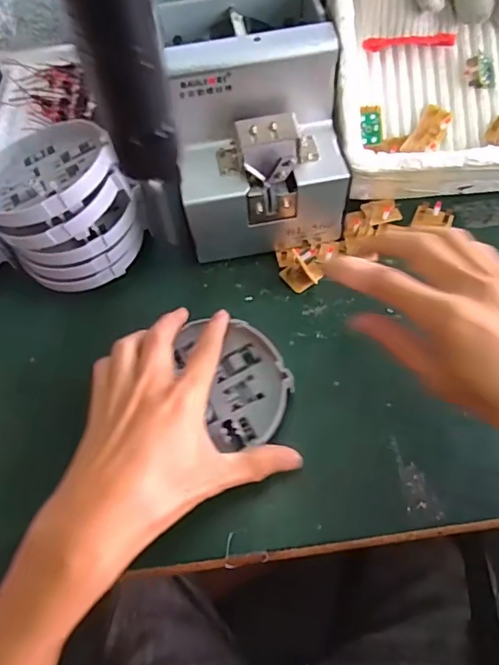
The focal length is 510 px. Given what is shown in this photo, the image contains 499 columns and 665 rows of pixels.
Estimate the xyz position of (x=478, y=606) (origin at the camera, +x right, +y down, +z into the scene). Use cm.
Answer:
(22.4, 26.8, 50.0)

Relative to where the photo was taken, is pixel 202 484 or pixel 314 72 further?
pixel 314 72

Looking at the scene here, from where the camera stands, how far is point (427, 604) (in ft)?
1.665

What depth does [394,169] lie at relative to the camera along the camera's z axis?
376 millimetres

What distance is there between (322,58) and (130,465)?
28.7cm

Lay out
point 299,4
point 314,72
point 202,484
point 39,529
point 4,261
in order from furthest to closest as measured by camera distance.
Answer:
1. point 4,261
2. point 299,4
3. point 314,72
4. point 202,484
5. point 39,529

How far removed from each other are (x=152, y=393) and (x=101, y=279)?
0.489 feet

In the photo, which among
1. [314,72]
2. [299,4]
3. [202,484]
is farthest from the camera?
[299,4]

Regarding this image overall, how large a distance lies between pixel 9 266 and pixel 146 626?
1.222 feet

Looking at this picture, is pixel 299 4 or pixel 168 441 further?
pixel 299 4

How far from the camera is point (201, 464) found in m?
0.293

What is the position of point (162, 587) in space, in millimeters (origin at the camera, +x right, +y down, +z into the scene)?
(-92, 271, 545)

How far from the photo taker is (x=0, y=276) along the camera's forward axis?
432mm

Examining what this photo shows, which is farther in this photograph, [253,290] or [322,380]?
[253,290]

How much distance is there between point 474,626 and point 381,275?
399mm

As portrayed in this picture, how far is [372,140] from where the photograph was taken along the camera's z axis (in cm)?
42.4

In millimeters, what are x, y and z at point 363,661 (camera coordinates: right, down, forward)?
(106, 304, 473)

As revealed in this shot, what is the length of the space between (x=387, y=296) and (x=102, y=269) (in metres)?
0.227

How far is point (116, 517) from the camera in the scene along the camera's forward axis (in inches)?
10.24

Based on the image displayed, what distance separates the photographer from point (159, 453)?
11.05 inches

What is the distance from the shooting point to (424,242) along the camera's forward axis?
29.4 cm

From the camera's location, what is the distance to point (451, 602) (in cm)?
50.5

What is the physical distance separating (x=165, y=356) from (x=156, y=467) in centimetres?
7.8
